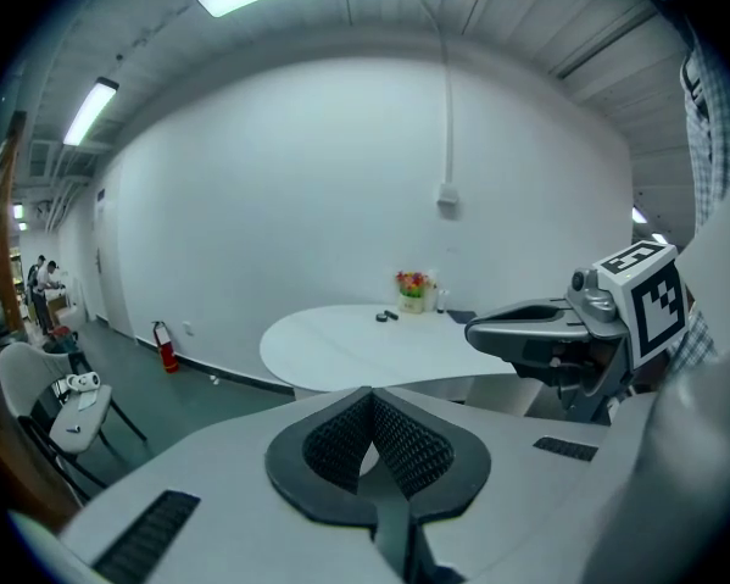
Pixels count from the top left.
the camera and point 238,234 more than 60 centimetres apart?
yes
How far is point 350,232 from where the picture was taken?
86.7 centimetres
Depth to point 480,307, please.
90.5 centimetres
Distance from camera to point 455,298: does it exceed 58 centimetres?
yes
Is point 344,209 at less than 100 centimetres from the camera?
yes
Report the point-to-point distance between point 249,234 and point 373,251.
69.7 centimetres
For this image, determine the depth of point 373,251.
88.2 centimetres
